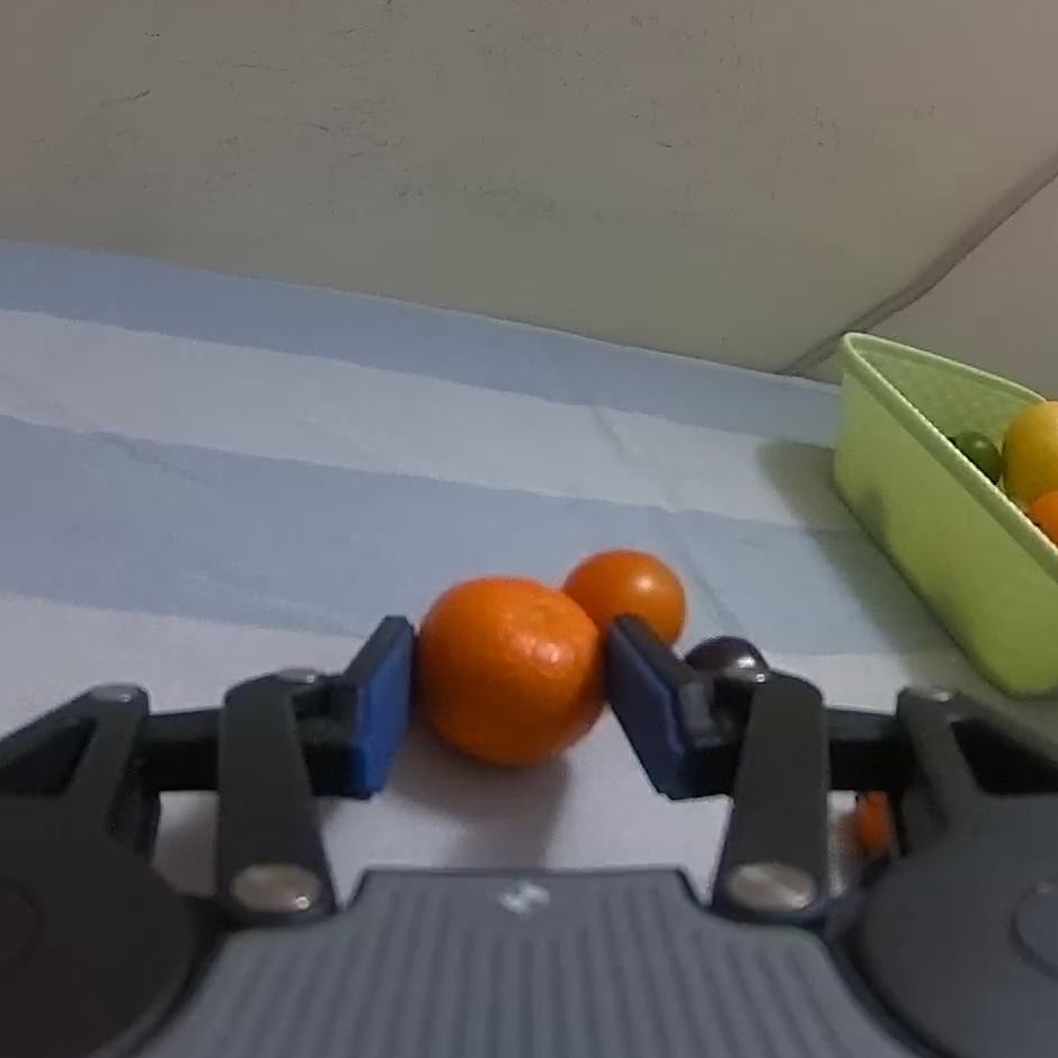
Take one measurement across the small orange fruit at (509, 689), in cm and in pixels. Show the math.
Real size ≈ 3.4 cm
Edges: (509, 578), (509, 765)
Size in pixels = 765 - 578 = 187 px
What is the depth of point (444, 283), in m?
0.342
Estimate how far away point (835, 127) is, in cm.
34.5
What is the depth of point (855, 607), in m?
0.250
